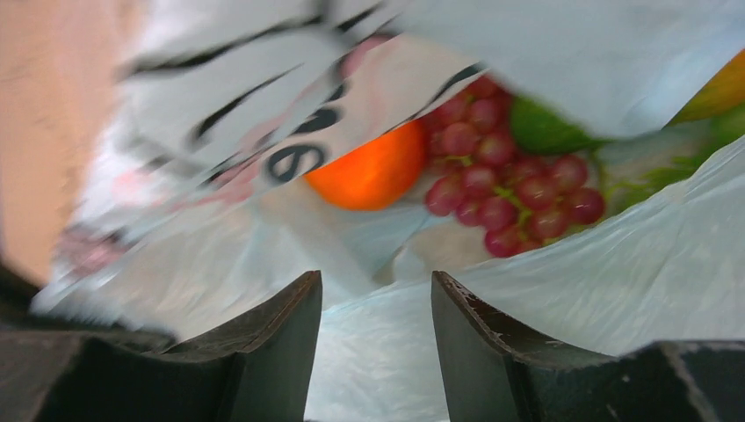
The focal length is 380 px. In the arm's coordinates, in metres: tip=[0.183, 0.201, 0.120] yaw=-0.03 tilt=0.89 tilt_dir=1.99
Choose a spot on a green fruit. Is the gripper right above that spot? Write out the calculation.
Green fruit: at (546, 136)
Spot straight below the gripper: (453, 252)
Error right in the picture: about 0.055 m
Error up in the picture: about 0.066 m
Picture right, in the arm's axes = (cos(yaw), sin(yaw)) = (cos(-0.03), sin(-0.03)) = (1.000, -0.030)
Picture up, in the arm's axes = (-sin(yaw), cos(yaw)) = (0.030, 1.000)
Move = error right * picture right + error up * picture up = 0.055 * (1.000, -0.030) + 0.066 * (0.030, 1.000) = (0.057, 0.064) m
New position = tip + move = (0.183, 0.201) + (0.057, 0.064) = (0.240, 0.265) m
Distance to move = sqrt(0.057^2 + 0.064^2) = 0.086 m
Lined up (within 0.02 m)? 0.086 >= 0.02, so no
